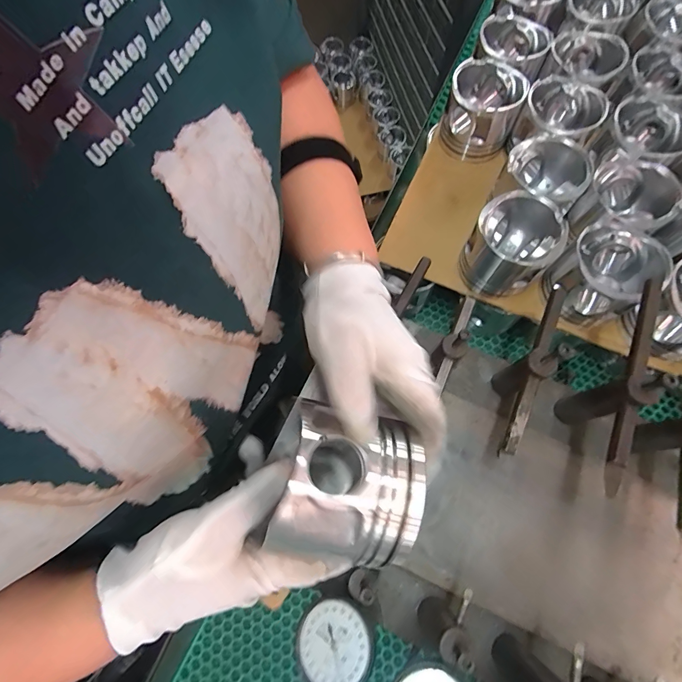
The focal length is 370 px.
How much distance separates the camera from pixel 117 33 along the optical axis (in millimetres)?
128

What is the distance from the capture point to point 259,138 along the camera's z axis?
6.69 inches

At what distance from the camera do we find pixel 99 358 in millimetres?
146

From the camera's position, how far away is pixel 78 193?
0.438ft

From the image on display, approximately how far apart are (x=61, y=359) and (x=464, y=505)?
29.5 centimetres

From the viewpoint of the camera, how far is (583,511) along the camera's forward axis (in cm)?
30.6

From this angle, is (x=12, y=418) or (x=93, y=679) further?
(x=93, y=679)

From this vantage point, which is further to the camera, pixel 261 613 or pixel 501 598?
pixel 261 613

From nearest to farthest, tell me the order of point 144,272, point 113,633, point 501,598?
point 144,272, point 113,633, point 501,598

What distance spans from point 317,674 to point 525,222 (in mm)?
434

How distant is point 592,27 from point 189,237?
0.60 m

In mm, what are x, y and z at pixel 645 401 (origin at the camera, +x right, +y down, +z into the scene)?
(208, 41, 253)

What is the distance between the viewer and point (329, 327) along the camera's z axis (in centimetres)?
21.2

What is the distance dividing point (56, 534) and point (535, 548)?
317 mm

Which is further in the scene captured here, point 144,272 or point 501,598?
point 501,598

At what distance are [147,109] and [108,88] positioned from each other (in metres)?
0.01

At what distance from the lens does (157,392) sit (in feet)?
0.52

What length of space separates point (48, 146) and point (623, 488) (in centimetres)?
43.1

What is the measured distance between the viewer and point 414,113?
1.15 m

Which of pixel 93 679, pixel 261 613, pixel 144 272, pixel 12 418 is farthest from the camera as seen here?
pixel 93 679

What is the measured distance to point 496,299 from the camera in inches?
16.36

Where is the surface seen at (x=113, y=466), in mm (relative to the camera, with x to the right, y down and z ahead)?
(-95, 52, 155)

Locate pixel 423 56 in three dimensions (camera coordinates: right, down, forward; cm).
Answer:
(22.7, -77.9, 101.6)
